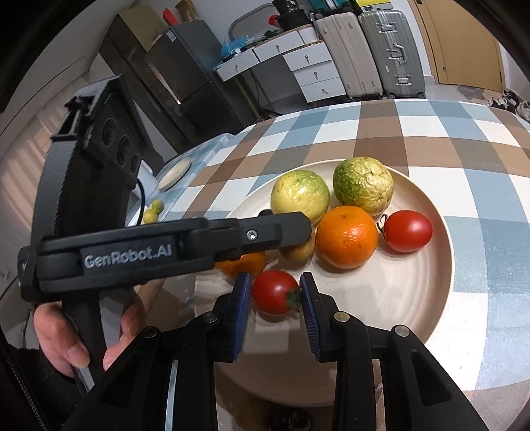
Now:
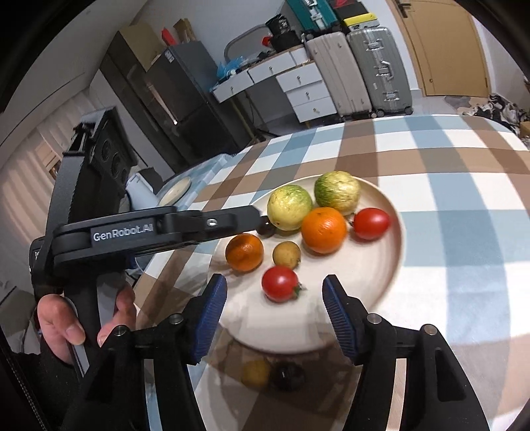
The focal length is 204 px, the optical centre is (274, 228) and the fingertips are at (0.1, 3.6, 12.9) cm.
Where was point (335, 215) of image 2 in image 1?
[364, 219]
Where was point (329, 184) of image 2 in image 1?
[356, 175]
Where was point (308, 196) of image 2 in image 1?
[324, 185]
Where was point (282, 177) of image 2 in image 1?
[290, 161]
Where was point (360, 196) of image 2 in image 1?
[393, 192]
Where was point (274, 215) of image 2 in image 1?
[279, 207]
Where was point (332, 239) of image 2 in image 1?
[360, 253]
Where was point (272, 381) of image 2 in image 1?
[270, 426]
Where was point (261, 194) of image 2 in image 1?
[265, 179]
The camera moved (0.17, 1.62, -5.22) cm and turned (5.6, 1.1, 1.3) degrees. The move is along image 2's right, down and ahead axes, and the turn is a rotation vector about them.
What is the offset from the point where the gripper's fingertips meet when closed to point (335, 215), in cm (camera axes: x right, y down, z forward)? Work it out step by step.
In image 1: (364, 219)
Lens distortion: too large to triangulate
Depth by eye ≈ 17.7 cm
Right of the camera ≈ 5.5 cm
Down from the camera ≈ -1.2 cm
Offset = (right, down, depth) − fingertips = (5.5, -1.2, 17.7) − (0.1, 3.6, 12.9) = (5.4, -4.8, 4.8) cm
Between the fingers? no
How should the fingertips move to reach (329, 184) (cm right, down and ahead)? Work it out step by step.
In image 1: (356, 175)
Lens distortion: too large to triangulate
Depth by eye ≈ 19.1 cm
Right of the camera ≈ 5.5 cm
Down from the camera ≈ -4.3 cm
Offset = (right, down, depth) − fingertips = (5.5, -4.3, 19.1) − (0.1, 3.6, 12.9) = (5.4, -7.9, 6.2) cm
Between the fingers? no
